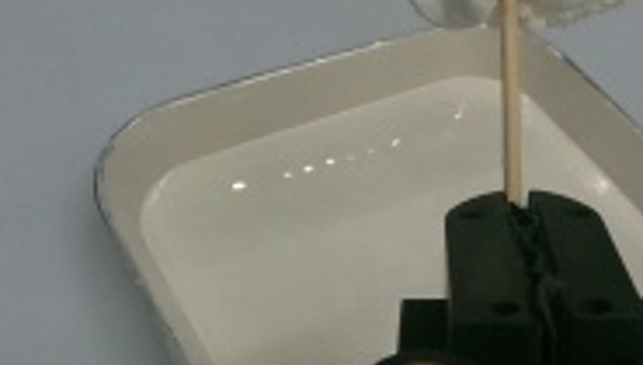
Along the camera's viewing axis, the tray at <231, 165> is 22.4 cm out.
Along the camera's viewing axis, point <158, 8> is 27.2 cm out.
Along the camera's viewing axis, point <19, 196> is 21.5 cm out.
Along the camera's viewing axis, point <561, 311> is 7.7 cm out.
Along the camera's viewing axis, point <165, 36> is 26.2 cm out.
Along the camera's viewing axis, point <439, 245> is 20.9 cm out.
